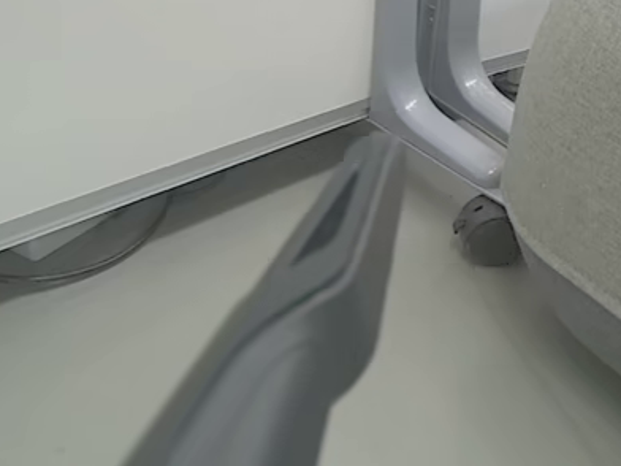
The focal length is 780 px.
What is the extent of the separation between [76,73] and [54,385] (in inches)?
7.97

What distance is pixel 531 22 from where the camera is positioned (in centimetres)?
79.1

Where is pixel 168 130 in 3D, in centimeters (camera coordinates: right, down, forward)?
(-9.9, -7.7, 62.2)

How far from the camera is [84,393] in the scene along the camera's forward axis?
58.5 centimetres

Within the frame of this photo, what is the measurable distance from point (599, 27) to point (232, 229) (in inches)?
15.48

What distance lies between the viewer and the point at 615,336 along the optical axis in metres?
0.465

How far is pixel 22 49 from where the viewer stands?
528mm

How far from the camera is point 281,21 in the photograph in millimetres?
619

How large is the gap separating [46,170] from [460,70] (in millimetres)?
356

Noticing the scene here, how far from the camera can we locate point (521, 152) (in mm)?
485

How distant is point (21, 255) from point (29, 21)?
0.682 ft

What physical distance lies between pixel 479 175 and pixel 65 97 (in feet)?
1.000

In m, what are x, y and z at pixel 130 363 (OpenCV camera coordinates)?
(-0.113, 0.085, 0.603)

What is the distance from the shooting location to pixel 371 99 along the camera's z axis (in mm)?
721

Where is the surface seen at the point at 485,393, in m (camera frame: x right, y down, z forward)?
(0.121, 0.114, 0.555)

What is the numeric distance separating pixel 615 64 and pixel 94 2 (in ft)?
1.090

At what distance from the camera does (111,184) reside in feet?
2.033

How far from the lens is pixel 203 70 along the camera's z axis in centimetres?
60.6
